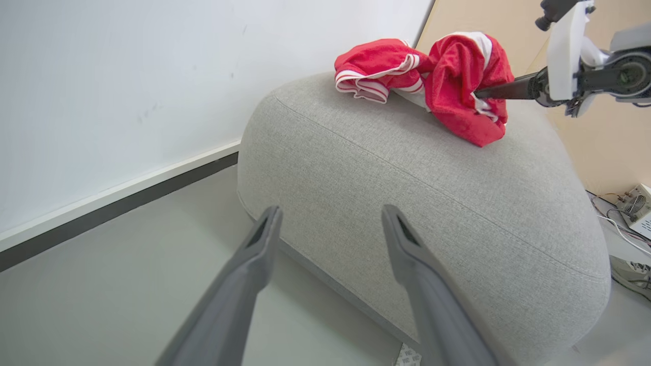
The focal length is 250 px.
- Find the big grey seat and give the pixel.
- (x=407, y=167)
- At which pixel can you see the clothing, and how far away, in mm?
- (x=371, y=66), 325 mm
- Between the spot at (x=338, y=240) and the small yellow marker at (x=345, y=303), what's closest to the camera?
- Small yellow marker not visible
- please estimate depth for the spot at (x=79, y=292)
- 381 mm
